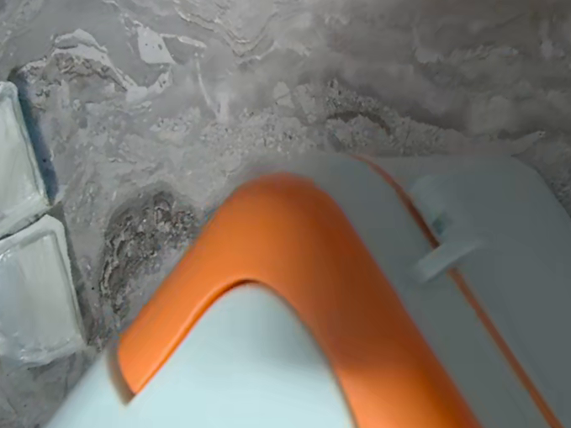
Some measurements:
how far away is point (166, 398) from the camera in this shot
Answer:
15.8 cm.
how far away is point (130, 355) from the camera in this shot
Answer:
16.8 cm.
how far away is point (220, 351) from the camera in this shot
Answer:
14.3 cm.
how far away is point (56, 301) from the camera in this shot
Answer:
48.3 cm.
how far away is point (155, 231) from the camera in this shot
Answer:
40.2 cm.
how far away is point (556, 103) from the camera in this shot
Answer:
21.9 cm.
